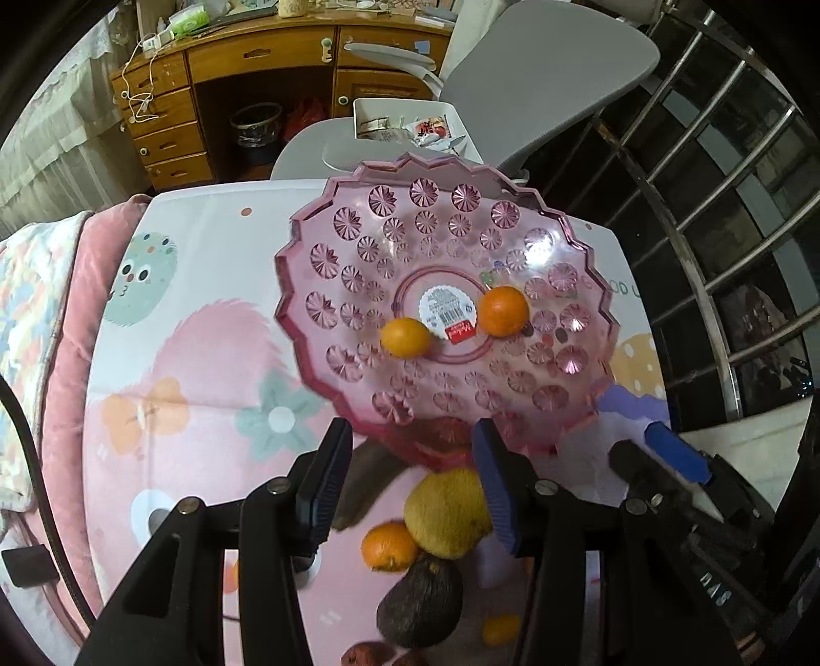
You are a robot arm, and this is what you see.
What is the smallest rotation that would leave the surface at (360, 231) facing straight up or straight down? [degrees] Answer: Approx. 43 deg
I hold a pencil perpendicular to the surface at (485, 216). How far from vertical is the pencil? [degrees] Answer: Approx. 42 deg
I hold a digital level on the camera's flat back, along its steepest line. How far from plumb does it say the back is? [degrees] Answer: Approx. 65 deg
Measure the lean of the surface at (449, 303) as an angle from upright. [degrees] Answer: Approx. 87 deg
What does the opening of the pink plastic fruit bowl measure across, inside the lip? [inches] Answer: Approx. 10.0 inches
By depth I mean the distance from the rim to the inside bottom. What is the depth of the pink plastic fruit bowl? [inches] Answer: Approx. 2.6 inches
